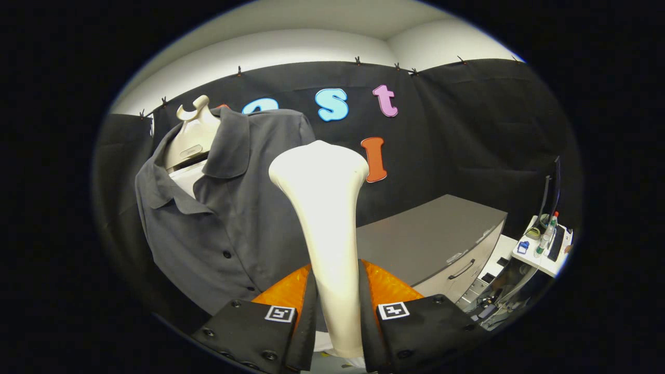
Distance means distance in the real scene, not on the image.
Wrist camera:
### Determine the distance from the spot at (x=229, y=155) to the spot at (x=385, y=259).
44.9cm

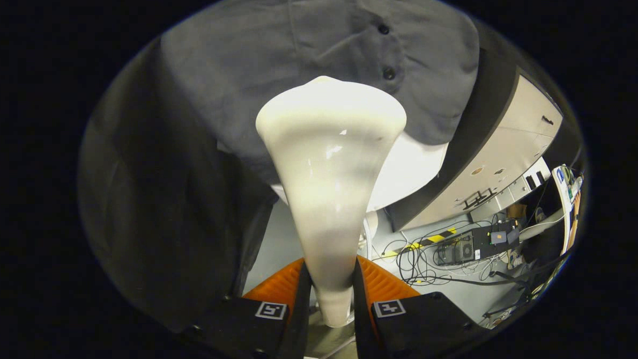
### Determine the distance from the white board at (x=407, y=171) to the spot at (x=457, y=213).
84.0cm

